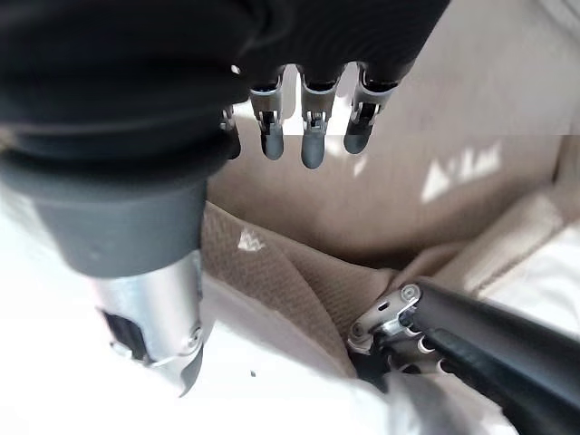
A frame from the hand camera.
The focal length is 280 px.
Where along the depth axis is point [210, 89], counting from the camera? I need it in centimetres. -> about 6.3cm
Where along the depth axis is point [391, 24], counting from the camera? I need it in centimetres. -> about 7.2cm
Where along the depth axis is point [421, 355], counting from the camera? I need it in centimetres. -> about 18.5cm
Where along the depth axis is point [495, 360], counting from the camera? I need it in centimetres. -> about 14.4cm
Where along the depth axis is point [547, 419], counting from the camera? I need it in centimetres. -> about 12.1cm
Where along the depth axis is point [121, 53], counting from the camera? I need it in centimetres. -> about 5.0cm
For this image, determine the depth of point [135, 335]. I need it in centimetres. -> about 12.7cm
